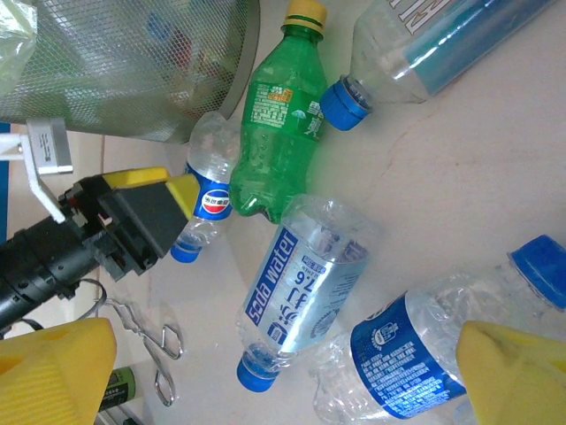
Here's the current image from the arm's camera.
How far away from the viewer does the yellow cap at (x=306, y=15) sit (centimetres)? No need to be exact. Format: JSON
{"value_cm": 24}
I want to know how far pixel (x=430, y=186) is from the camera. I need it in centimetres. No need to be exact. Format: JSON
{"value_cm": 22}
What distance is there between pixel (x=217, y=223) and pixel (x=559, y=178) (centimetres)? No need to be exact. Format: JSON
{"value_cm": 26}
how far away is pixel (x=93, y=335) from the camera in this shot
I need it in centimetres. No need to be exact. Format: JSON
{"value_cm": 9}
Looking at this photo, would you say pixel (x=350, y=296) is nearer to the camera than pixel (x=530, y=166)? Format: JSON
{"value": false}
